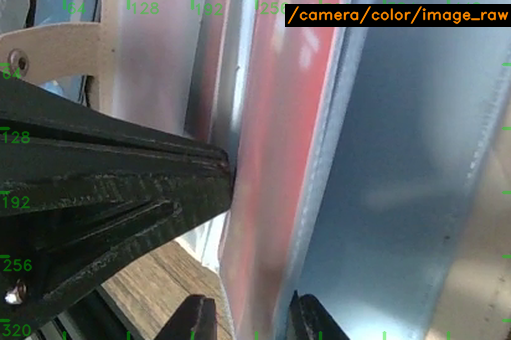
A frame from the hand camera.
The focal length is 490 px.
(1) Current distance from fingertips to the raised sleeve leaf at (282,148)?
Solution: 3.6 cm
